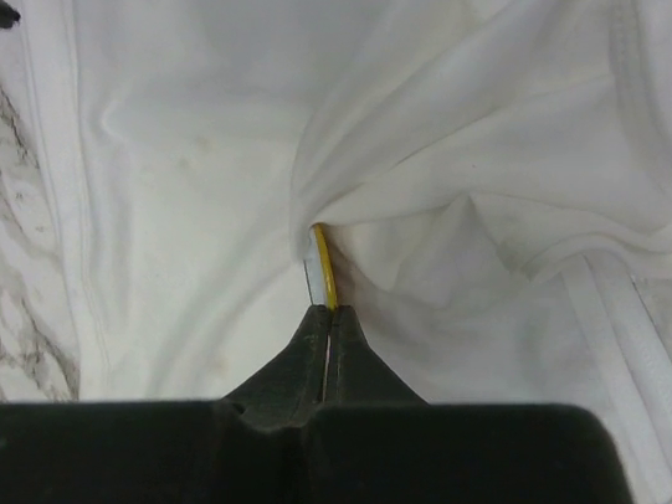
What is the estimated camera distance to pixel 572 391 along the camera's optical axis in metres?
0.158

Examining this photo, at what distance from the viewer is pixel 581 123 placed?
123 mm

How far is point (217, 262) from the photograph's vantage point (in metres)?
0.198

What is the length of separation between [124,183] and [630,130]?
0.182 m

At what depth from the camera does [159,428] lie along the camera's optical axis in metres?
0.034

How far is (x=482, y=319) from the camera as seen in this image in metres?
0.163

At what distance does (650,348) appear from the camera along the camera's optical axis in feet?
0.476

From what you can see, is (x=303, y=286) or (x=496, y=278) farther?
(x=303, y=286)

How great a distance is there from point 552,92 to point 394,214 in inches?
2.06

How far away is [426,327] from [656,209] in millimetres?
78

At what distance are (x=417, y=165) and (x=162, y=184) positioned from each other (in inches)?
4.38

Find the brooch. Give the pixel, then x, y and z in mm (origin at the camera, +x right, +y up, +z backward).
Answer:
(322,263), at (-5, -4, -167)

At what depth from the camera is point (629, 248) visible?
130 mm

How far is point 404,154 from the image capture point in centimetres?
13.4

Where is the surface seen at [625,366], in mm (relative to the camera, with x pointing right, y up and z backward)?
(91, -36, -149)

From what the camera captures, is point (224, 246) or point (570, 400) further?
point (224, 246)

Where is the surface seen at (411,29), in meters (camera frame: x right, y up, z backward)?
(0.020, 0.060, -0.129)
